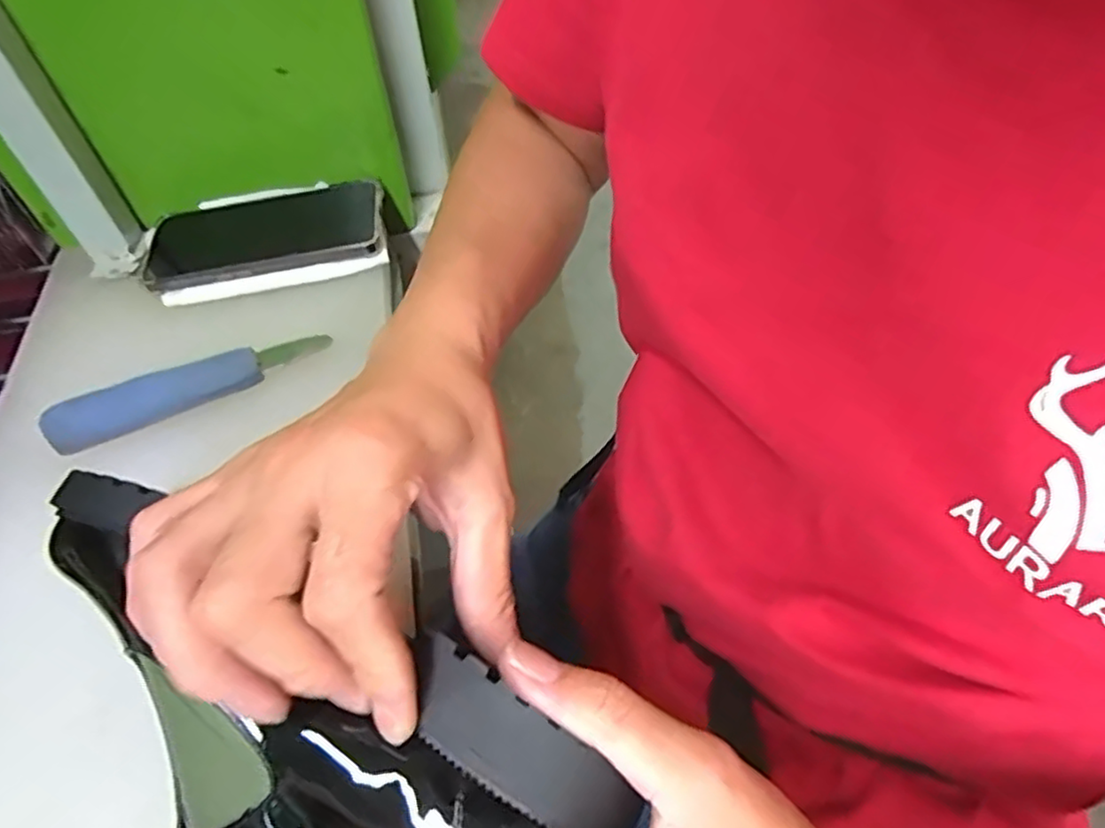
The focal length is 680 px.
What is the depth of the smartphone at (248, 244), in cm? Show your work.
Edges: (146, 258), (383, 214)
Real size parallel to the image plane ≈ 16.9 cm
Apparent size = √((383 − 146)² + (258 − 214)²) = 241 px
Depth = focal length × real size ÷ apparent size = 680 × 16.9 ÷ 241 = 47.7 cm
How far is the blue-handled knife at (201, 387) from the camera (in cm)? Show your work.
Edges: (44, 436), (330, 340)
Real size parallel to the image plane ≈ 17.3 cm
Apparent size = √((330 − 44)² + (436 − 340)²) = 302 px
Depth = focal length × real size ÷ apparent size = 680 × 17.3 ÷ 302 = 39.0 cm
